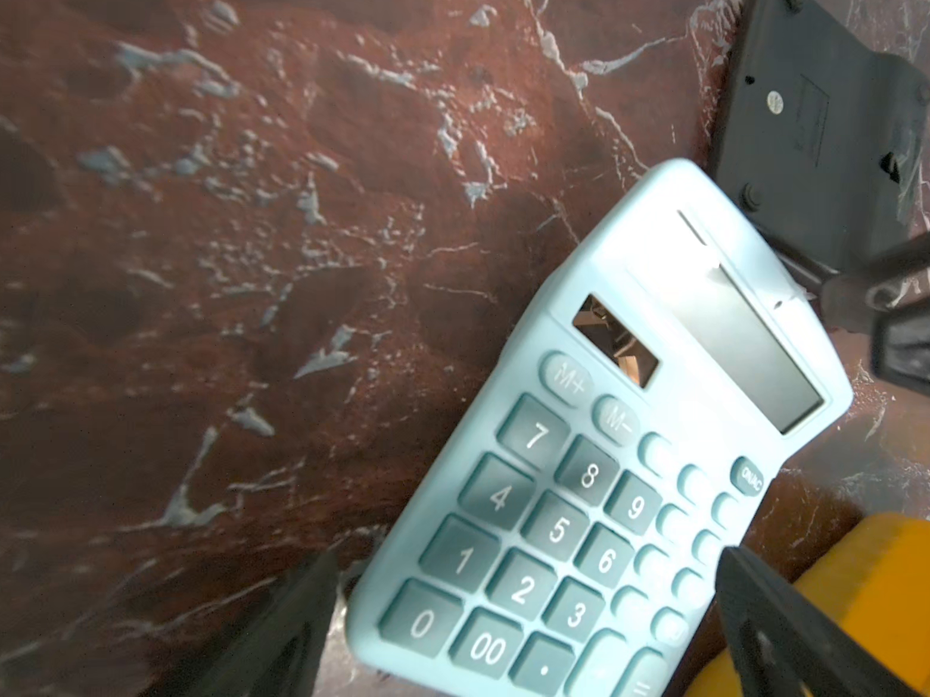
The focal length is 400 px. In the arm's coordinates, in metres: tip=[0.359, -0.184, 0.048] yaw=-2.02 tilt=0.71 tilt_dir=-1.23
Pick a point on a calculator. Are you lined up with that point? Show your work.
Calculator: pixel (535, 584)
Going straight down, the gripper lands at: (502, 544)
Offset right in the picture ≈ 0.010 m
Offset up in the picture ≈ -0.014 m
Picture right, in the arm's axes = (cos(yaw), sin(yaw)) = (cos(-2.02), sin(-2.02)) = (-0.434, -0.901)
Picture up, in the arm's axes = (-sin(yaw), cos(yaw)) = (0.901, -0.434)
Move = offset right × picture right + offset up × picture up = 0.010 × (-0.434, -0.901) + (-0.014) × (0.901, -0.434) = (-0.017, -0.003) m
New position = tip + move = (0.359, -0.184) + (-0.017, -0.003) = (0.342, -0.187) m
Distance to move = √((-0.017)² + (-0.003)²) = 0.017 m
Lined up (within 0.02 m)? 0.017 < 0.02, so yes
